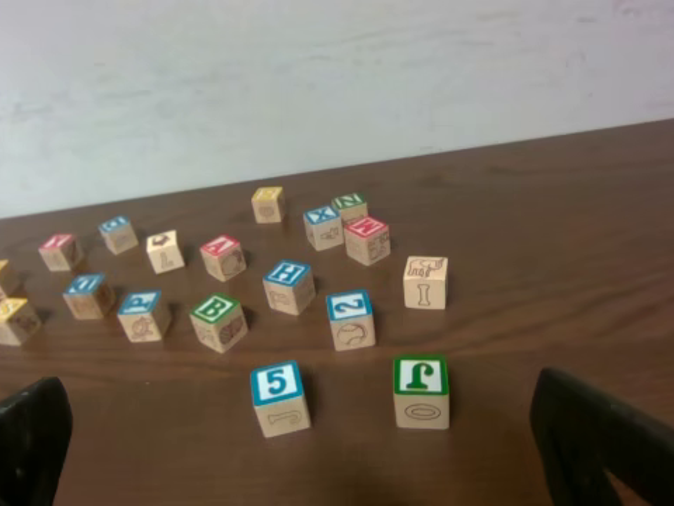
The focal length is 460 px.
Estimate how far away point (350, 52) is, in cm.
52.6
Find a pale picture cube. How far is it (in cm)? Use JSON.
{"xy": [350, 315], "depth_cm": 31.8}
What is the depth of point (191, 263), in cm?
47.2
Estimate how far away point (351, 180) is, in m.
0.56
